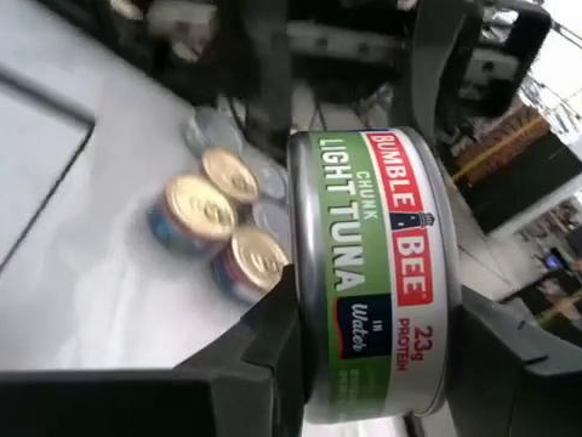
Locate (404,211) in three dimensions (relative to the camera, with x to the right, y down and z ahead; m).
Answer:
(0.025, -0.001, 0.085)

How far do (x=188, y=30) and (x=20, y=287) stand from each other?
0.237 metres

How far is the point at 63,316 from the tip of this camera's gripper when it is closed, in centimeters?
28.8

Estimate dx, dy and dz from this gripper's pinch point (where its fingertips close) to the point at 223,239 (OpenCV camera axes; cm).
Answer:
(-9.3, 0.4, 32.2)

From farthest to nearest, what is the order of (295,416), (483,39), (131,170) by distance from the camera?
(131,170) → (483,39) → (295,416)

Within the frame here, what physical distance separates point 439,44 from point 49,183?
35.9 cm

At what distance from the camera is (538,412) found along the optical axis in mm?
54

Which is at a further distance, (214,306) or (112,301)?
(214,306)

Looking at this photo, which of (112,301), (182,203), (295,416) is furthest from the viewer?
(182,203)

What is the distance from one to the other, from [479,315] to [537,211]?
5867 mm

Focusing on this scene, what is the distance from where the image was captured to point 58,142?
0.414 meters

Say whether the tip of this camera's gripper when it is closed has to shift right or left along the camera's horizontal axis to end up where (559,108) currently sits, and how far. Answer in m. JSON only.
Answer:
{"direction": "right", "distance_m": 3.090}

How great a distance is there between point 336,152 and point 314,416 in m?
0.062

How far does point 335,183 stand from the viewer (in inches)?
3.49

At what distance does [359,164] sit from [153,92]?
56.2cm

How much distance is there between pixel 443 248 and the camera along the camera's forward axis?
83 mm

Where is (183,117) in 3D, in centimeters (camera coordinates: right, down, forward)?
(-15.6, -14.9, 59.9)

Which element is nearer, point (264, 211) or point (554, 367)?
point (554, 367)

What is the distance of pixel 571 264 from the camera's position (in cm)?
266.3

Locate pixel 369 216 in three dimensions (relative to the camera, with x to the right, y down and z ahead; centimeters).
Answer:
(1.7, 0.0, 8.5)

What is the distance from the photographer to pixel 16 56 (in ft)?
1.468

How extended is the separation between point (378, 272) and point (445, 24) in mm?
124

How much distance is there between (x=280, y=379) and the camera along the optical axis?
0.067 m

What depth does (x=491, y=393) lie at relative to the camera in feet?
0.223

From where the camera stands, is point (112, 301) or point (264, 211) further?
point (264, 211)

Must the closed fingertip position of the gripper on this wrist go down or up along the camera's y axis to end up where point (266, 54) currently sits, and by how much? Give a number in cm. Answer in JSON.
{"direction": "up", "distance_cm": 8.3}

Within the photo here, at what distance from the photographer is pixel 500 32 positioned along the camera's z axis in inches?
7.05
